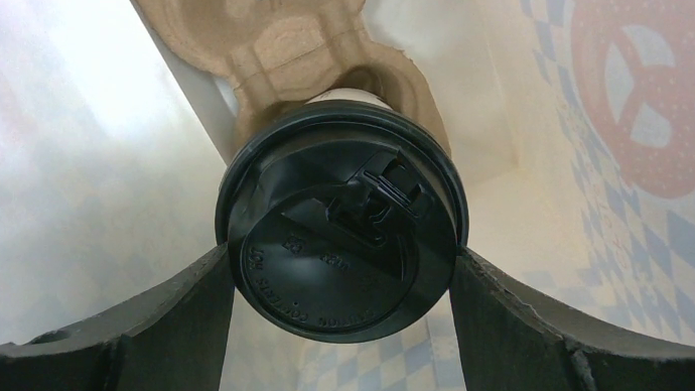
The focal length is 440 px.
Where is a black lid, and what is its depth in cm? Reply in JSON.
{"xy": [341, 209], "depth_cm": 13.4}
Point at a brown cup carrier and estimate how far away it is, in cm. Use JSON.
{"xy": [244, 47], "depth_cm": 22.0}
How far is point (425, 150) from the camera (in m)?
0.137
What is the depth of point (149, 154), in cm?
23.8
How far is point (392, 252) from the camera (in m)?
0.141
